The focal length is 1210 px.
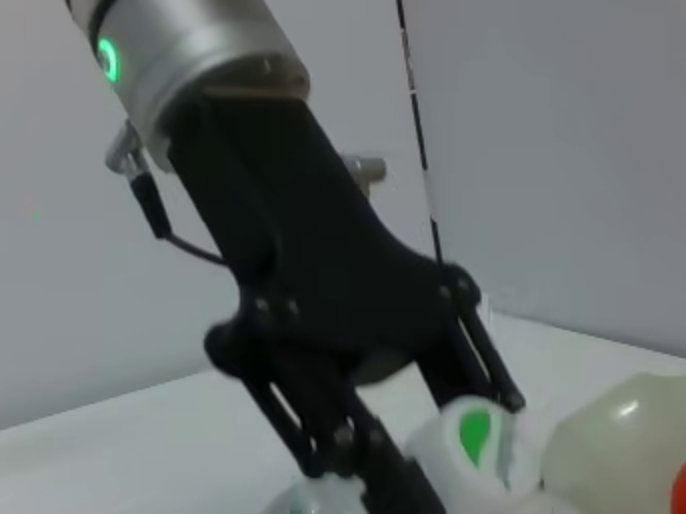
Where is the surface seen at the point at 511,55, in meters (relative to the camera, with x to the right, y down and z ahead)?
(0.118, -0.142, 0.869)

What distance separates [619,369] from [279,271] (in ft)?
1.57

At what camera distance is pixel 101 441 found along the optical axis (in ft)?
2.67

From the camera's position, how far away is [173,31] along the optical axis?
1.220 feet

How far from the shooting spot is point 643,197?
78.1cm

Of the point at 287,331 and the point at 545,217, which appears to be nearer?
the point at 287,331

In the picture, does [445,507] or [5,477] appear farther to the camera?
[5,477]

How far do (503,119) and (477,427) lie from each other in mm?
582

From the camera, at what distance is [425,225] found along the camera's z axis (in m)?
1.01

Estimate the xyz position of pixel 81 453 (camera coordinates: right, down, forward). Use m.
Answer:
(-0.174, 0.130, 0.796)

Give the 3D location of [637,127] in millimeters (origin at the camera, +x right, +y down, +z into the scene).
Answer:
(183, -81, 769)

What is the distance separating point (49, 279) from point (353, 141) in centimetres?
26.5

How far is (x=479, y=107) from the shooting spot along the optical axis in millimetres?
918

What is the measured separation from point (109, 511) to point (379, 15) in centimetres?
47.4

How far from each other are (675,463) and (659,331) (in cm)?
27.2

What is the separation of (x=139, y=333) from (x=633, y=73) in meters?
0.41

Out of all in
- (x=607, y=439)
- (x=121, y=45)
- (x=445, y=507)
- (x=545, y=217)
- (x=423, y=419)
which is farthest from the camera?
(x=545, y=217)

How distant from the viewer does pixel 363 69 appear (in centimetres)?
97.5

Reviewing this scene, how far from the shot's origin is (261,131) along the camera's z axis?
366 mm

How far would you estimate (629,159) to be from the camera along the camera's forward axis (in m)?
0.78

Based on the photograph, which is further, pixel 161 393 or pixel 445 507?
pixel 161 393

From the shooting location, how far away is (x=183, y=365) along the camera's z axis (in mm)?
942

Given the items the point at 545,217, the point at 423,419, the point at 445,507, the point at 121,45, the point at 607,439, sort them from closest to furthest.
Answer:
the point at 445,507 → the point at 121,45 → the point at 607,439 → the point at 423,419 → the point at 545,217
